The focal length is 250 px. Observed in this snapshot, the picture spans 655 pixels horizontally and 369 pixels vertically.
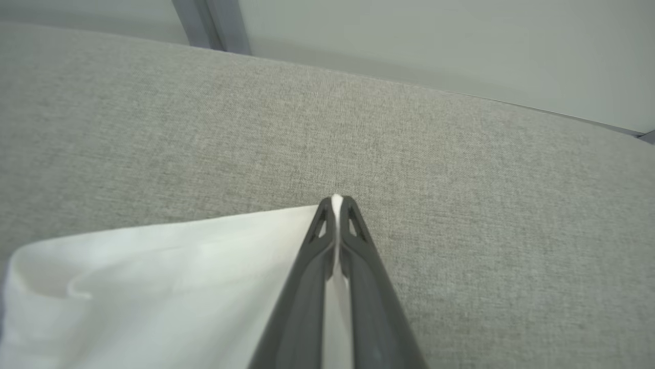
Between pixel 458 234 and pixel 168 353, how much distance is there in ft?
0.423

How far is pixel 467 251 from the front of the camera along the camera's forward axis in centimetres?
11.7

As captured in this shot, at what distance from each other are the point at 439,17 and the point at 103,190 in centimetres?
44.6

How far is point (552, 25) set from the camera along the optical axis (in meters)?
0.349

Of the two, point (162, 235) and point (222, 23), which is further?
point (222, 23)

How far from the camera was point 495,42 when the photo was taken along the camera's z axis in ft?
1.279

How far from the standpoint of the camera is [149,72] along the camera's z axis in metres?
0.140

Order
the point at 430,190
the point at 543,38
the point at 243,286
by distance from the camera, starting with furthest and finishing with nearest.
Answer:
the point at 543,38 > the point at 430,190 > the point at 243,286

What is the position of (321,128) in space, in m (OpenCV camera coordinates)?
(-0.003, -0.029, 0.135)

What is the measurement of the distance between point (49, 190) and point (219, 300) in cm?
9.2

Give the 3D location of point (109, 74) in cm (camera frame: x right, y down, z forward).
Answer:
(-12.2, -6.1, 13.6)

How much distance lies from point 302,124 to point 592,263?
0.546 ft

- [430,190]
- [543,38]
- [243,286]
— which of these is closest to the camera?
[243,286]

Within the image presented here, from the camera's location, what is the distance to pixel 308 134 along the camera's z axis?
0.133m

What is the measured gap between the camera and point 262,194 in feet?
0.381

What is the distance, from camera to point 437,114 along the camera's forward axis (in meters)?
0.151

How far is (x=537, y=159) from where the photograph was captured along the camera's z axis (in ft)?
0.475

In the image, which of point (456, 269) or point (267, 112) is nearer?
point (456, 269)

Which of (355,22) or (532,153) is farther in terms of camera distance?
(355,22)

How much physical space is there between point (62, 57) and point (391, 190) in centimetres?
20.4

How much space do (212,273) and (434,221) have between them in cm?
10.1

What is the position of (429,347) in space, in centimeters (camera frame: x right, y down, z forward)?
(4.1, 6.6, 10.0)

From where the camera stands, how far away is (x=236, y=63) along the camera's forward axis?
15.1 cm
